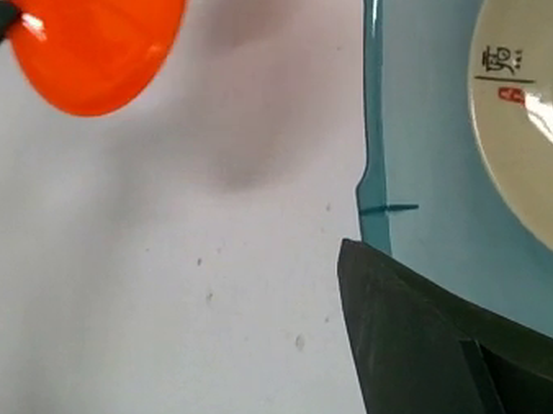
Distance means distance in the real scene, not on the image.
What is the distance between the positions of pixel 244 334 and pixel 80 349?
0.790ft

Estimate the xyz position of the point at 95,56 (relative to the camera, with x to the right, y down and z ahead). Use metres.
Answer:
(-0.092, -0.076, 0.316)

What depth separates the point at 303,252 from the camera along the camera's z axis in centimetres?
38.6

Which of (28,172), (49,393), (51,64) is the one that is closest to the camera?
(51,64)

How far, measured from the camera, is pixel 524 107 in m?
0.245

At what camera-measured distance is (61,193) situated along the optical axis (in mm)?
631

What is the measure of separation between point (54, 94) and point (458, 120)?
0.201 metres

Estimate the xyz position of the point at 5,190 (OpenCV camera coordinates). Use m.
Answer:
(-0.330, -0.019, 0.753)

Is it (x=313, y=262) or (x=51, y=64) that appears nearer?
(x=51, y=64)

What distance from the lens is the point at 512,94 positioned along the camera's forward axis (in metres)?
0.246

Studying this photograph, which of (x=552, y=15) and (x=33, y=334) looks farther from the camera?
(x=33, y=334)

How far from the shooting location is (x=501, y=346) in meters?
0.091

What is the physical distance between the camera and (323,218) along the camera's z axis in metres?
0.376

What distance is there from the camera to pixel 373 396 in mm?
130

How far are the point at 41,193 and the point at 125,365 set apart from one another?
9.29 inches

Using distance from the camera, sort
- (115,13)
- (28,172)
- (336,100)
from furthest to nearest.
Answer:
(28,172) > (336,100) > (115,13)

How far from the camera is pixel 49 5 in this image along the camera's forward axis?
0.334m

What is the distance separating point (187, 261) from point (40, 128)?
30.9 cm

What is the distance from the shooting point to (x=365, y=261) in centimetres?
13.4

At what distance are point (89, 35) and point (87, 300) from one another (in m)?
0.331

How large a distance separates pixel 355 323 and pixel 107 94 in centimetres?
21.0

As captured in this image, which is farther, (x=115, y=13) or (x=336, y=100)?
(x=336, y=100)

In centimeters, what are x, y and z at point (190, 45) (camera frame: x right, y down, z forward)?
(-6.4, -12.1, 47.3)
